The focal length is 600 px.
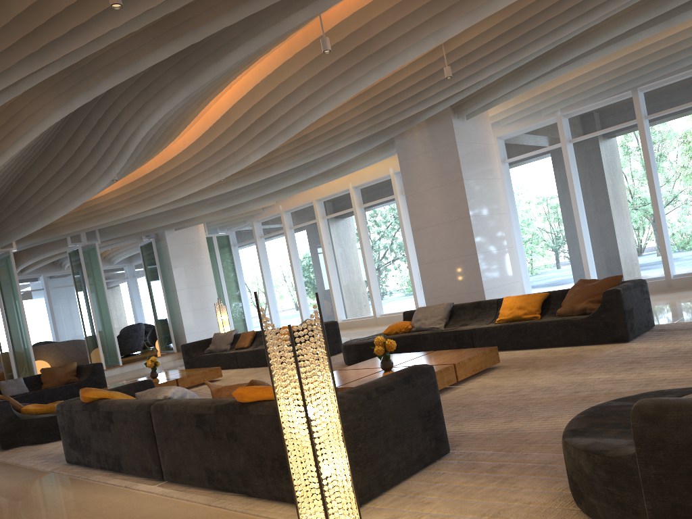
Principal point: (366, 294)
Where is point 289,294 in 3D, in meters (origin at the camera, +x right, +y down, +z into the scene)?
(-2.24, 0.01, 17.39)

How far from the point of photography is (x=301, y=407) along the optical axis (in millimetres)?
2309

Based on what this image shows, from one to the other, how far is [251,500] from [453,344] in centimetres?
455

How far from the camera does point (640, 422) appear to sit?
1.94m

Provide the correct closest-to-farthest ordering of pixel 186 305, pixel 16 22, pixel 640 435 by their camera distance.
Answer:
1. pixel 640 435
2. pixel 16 22
3. pixel 186 305

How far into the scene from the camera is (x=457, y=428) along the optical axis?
4.20 metres

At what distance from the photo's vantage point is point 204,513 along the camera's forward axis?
3.49m

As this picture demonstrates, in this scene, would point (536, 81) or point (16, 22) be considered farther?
point (536, 81)

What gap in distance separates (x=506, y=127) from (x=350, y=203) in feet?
15.6

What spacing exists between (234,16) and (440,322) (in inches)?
185

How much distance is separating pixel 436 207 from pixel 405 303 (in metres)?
4.56

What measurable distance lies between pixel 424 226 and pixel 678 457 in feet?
29.1

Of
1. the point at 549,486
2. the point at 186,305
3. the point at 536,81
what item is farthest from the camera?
the point at 186,305

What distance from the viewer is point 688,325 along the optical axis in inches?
258

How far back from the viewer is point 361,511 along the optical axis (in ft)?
9.93

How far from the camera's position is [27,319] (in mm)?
20666

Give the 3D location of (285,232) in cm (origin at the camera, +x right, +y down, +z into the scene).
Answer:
(-227, -172, 1678)

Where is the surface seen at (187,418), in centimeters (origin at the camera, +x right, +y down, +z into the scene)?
(-117, 81, 390)

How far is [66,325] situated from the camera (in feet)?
70.8

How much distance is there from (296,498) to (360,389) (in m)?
0.90

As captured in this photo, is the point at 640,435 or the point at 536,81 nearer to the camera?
the point at 640,435

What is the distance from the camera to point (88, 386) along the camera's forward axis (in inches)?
436
